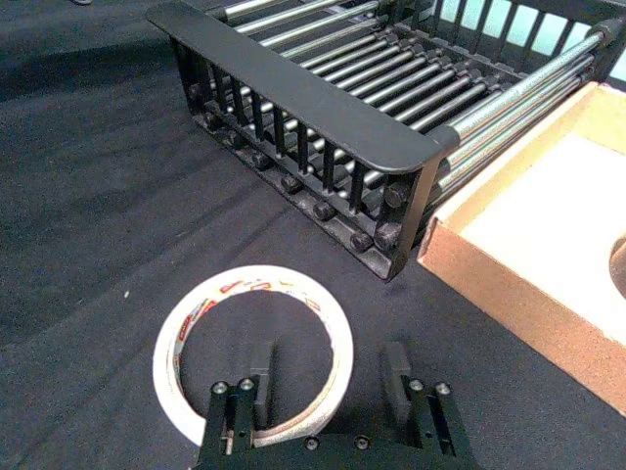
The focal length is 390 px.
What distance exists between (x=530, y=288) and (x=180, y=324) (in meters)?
0.167

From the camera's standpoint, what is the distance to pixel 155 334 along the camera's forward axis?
7.71 inches

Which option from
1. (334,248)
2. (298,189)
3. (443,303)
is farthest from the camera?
(298,189)

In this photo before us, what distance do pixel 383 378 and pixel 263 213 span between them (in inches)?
5.04

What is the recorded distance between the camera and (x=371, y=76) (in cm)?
34.3

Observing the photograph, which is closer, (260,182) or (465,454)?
(465,454)

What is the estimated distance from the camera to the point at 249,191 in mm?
264

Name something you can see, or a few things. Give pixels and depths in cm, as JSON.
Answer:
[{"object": "white tape", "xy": [197, 324], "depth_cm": 20.0}]

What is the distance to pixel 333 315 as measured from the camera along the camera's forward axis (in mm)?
191

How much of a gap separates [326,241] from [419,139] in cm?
9.8

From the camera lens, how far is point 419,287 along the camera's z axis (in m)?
0.214

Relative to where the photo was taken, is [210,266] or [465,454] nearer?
[465,454]

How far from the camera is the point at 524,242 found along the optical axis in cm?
23.3

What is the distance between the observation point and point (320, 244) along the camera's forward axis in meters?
0.234

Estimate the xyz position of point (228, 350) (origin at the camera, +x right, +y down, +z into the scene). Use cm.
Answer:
(-4.3, 5.4, 19.1)

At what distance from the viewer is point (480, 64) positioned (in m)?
0.341

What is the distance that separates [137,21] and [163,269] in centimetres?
38.0

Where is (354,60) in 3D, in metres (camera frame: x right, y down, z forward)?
(0.037, -0.171, 0.364)
